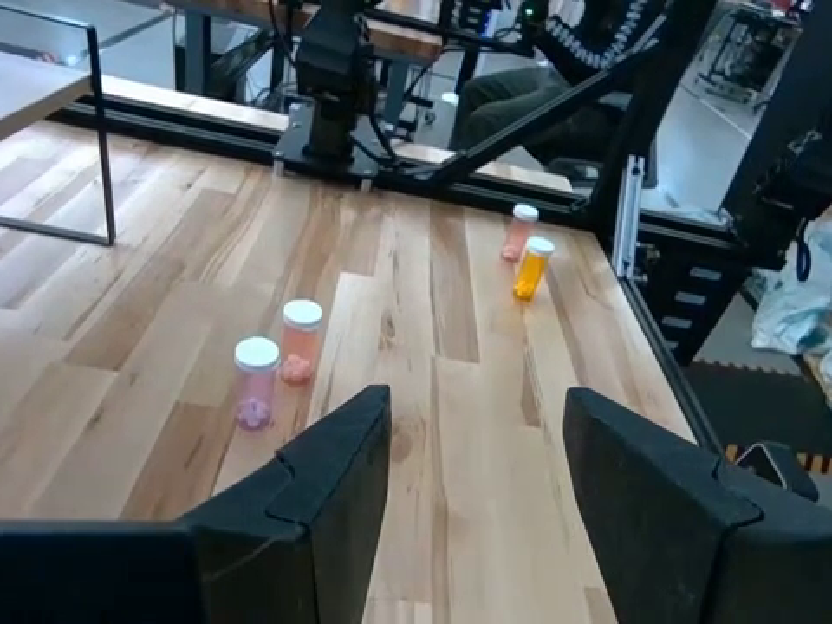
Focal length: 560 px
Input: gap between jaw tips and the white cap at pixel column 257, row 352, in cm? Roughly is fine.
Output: 26 cm
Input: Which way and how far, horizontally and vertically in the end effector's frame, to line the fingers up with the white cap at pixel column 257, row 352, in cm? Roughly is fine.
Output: left: 12 cm, down: 8 cm
